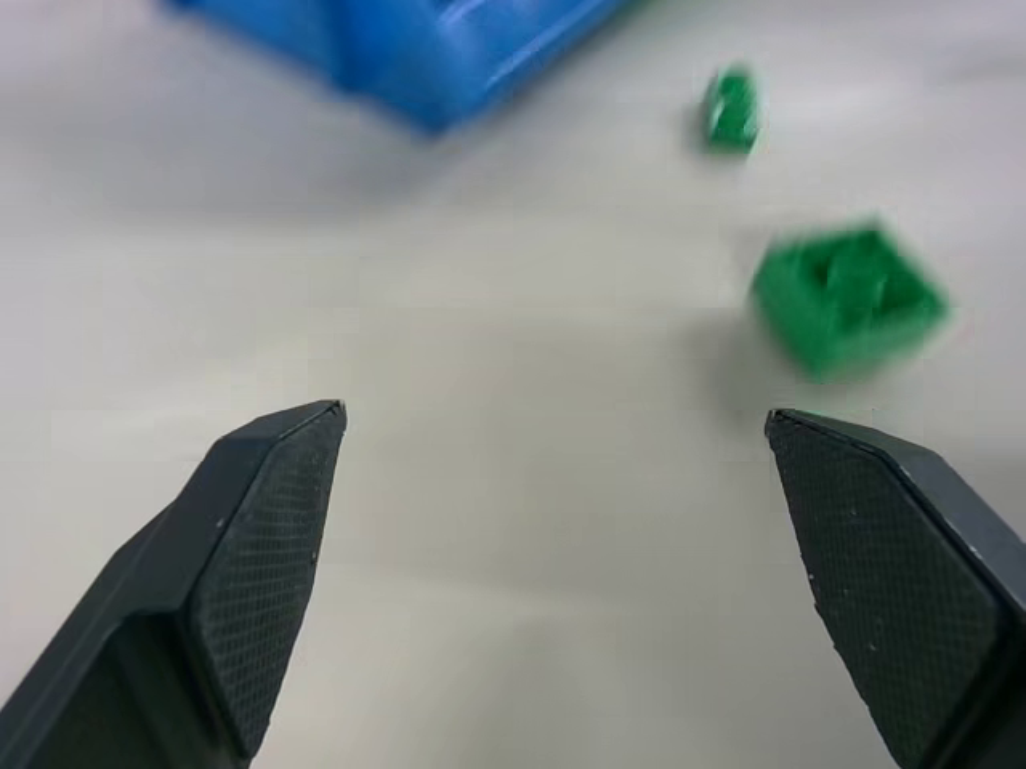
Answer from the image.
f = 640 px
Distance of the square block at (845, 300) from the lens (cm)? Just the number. 16
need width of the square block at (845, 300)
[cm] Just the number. 4
